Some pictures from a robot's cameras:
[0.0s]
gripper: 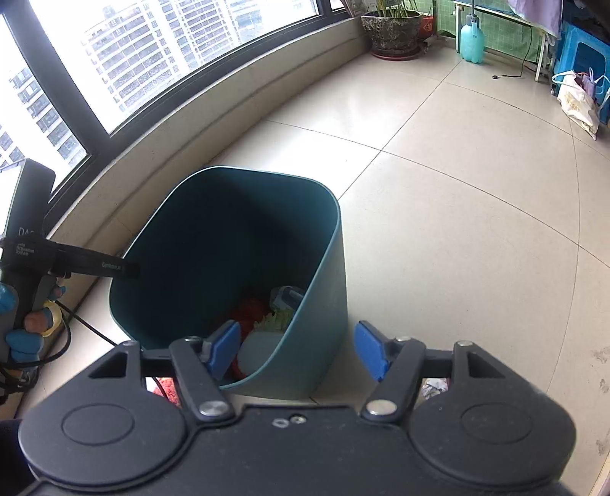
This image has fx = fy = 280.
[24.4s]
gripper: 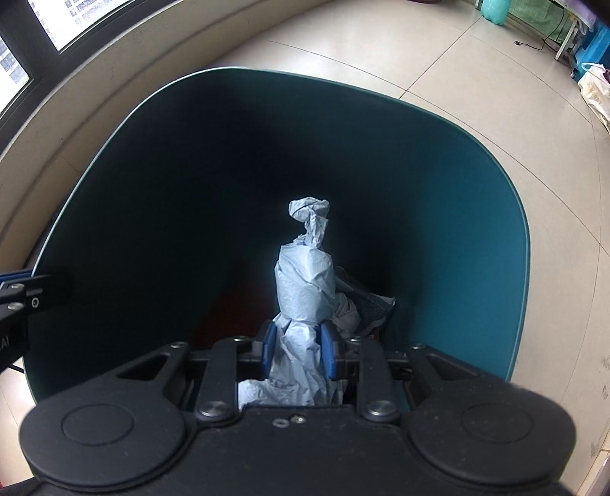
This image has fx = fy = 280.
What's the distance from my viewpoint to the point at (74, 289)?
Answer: 5.6 inches.
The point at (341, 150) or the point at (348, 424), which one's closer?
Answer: The point at (348, 424).
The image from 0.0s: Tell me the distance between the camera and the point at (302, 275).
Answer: 17.4 inches.
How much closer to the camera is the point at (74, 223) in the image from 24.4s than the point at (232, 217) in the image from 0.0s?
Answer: 9.9 inches.
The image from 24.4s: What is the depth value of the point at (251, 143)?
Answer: 8.9 inches.
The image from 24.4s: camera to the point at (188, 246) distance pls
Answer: 10.2 inches.
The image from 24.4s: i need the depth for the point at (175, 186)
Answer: 8.3 inches.
